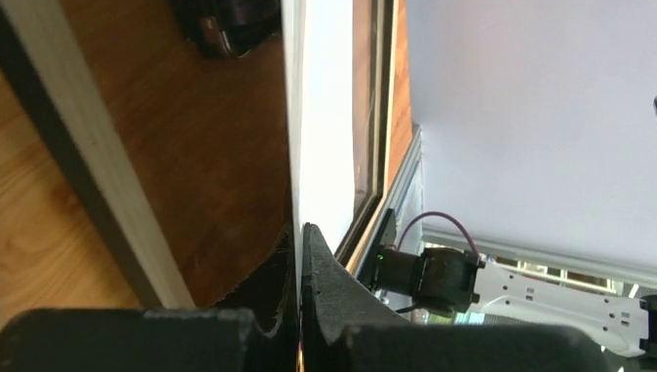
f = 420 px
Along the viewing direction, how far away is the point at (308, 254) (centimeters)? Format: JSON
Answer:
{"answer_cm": 10.9}
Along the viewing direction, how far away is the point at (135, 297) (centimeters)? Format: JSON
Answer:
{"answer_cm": 22.7}
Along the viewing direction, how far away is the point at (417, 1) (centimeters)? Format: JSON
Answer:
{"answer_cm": 66.1}
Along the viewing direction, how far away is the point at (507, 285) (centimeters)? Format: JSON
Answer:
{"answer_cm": 56.8}
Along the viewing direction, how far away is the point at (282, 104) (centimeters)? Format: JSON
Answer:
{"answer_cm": 34.2}
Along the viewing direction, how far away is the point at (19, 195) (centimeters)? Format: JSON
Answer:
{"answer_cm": 16.3}
